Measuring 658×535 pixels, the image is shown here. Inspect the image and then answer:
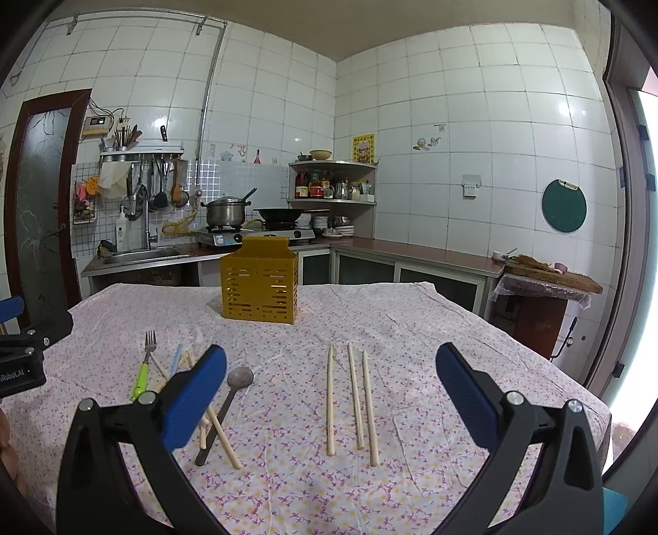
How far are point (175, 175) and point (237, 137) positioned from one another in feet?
1.911

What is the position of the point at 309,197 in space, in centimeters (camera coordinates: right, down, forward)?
(-16.9, -61.9, 209.3)

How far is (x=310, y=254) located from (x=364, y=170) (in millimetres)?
1004

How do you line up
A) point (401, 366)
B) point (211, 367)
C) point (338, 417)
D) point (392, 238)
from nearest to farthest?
point (211, 367) → point (338, 417) → point (401, 366) → point (392, 238)

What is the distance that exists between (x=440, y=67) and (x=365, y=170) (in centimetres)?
119.3

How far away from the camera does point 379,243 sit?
1911 mm

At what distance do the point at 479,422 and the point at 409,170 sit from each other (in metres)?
2.069

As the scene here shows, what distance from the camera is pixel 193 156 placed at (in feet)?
4.822

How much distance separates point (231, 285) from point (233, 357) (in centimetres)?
17.2

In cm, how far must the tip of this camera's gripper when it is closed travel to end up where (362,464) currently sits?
16.1

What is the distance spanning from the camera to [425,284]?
0.777 metres

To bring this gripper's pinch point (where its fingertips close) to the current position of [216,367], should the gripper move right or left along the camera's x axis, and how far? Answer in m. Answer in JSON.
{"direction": "left", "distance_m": 0.048}

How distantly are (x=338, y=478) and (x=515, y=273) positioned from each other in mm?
1340

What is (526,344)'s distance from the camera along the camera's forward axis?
104.5 cm

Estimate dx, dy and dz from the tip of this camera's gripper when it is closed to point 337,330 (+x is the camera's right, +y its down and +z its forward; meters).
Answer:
(0.014, 0.079, 0.350)

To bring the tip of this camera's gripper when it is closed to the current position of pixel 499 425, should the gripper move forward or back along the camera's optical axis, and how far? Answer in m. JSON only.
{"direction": "back", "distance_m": 0.076}

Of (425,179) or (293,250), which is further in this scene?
(425,179)

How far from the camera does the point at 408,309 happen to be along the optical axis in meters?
0.589

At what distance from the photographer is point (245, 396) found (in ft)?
0.911

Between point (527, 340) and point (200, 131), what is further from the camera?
point (200, 131)

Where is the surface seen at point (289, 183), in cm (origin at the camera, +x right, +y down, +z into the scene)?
(-35.1, -75.8, 212.0)

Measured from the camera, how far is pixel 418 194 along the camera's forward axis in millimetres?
1835

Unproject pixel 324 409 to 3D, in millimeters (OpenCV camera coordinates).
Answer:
(-6, 164, 267)

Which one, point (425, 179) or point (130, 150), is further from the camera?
point (425, 179)

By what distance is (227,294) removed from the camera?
0.493m

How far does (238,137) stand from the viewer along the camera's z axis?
1680 mm

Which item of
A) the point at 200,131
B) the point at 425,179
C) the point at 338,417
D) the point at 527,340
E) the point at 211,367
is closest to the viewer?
the point at 211,367
